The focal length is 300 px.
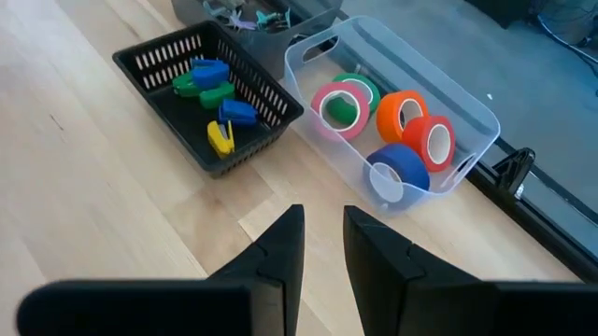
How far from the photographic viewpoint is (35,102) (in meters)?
0.302

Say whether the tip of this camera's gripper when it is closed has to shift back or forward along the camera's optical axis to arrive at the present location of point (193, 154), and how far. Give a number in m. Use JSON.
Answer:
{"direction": "forward", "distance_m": 0.148}

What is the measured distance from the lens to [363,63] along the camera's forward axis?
38.8 centimetres

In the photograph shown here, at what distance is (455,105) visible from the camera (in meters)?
0.329

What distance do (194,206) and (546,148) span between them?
2066 mm

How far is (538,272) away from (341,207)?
22.1 cm

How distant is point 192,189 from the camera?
0.291 m

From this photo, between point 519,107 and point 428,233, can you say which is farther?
point 519,107

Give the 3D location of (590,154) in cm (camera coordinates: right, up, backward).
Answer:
(169.4, 7.2, -174.4)

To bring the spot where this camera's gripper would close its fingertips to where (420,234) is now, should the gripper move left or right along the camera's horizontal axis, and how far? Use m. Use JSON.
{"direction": "right", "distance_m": 0.117}

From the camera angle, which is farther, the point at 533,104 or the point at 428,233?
the point at 533,104

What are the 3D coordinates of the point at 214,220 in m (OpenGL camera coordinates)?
(-0.077, -0.050, -0.280)

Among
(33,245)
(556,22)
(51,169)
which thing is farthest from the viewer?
(556,22)

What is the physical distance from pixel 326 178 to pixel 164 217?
0.163 metres

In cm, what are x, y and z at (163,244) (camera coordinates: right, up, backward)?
(-11.7, -6.7, -26.2)

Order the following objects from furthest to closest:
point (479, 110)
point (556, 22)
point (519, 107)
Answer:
point (556, 22) > point (519, 107) > point (479, 110)

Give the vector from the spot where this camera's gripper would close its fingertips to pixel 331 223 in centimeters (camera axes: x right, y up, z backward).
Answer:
(2.2, -3.8, -19.2)

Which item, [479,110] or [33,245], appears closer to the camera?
[33,245]

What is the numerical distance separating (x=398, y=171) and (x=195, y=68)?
0.753 feet

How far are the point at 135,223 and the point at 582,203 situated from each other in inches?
81.51

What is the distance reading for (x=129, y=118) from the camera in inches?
12.39

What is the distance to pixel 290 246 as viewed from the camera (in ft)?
0.235

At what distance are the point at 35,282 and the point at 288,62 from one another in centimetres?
28.1

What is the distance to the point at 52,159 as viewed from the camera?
0.279 m

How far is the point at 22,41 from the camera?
335mm

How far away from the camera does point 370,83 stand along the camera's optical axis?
36.9cm

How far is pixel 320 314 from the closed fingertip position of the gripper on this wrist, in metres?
0.184
